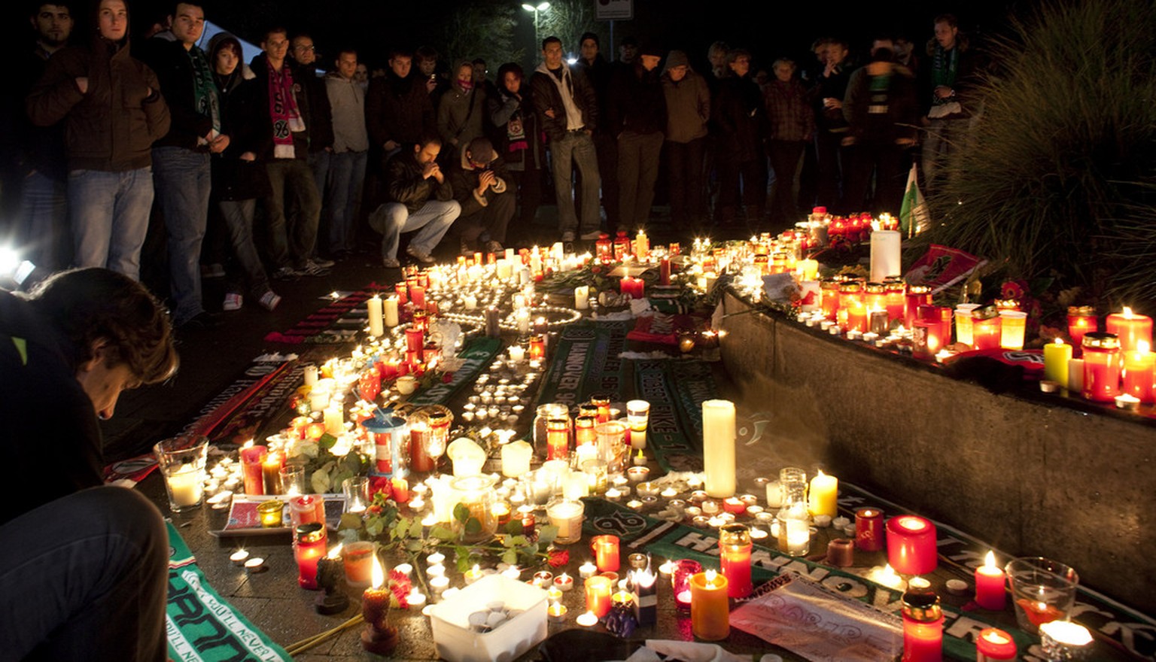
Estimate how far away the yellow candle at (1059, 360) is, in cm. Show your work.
Endpoints: (1058, 338), (1058, 385)
Physical size ≈ 16.3 cm
Size in pixels = 385 - 338 = 47 px
Focal length ≈ 950 px
Distance from the camera = focal length * physical size / size in pixels = 950 * 16.3 / 47 = 329.5 cm
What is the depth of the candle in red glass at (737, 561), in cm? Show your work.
Endpoints: (735, 523), (735, 599)
Physical size ≈ 24.1 cm
Size in pixels = 599 - 523 = 76 px
Distance from the camera = focal length * physical size / size in pixels = 950 * 24.1 / 76 = 301.2 cm
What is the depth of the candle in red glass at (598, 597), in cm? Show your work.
Endpoints: (598, 575), (599, 618)
Physical size ≈ 13.5 cm
Size in pixels = sqrt((599 - 598)^2 + (618 - 575)^2) = 43 px
Distance from the camera = focal length * physical size / size in pixels = 950 * 13.5 / 43 = 298.3 cm
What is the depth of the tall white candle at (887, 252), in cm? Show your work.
Endpoints: (883, 229), (882, 282)
Physical size ≈ 27.3 cm
Size in pixels = sqrt((883 - 882)^2 + (282 - 229)^2) = 53 px
Distance from the camera = focal length * physical size / size in pixels = 950 * 27.3 / 53 = 489.3 cm
